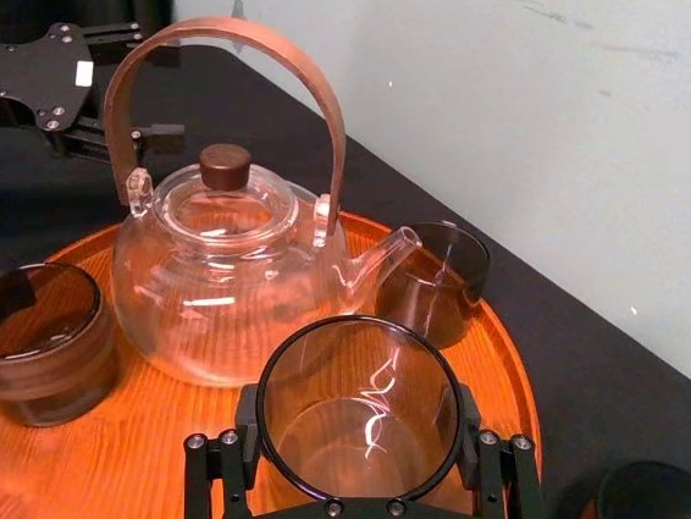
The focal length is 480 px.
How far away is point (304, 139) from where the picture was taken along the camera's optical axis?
0.560 metres

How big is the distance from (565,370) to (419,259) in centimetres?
12.3

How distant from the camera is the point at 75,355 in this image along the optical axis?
230mm

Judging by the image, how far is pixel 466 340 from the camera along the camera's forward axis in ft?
1.071

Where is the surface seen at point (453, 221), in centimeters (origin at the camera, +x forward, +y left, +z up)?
(45.9, -10.3, 3.6)

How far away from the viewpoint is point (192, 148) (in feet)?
1.687

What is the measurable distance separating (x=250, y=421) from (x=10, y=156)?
1.482ft

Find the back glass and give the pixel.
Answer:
(434, 277)

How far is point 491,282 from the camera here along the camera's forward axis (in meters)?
0.388

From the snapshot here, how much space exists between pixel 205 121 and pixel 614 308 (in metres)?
0.471

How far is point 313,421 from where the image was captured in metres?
0.195

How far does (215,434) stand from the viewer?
0.258 meters

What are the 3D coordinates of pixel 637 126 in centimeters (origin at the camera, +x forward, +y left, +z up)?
(31.4, -19.1, 8.7)

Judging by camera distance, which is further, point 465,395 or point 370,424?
point 370,424

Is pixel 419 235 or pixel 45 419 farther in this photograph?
pixel 419 235

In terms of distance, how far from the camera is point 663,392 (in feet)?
1.040

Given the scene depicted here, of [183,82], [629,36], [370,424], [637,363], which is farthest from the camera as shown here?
[183,82]

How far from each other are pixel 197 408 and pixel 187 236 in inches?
3.91
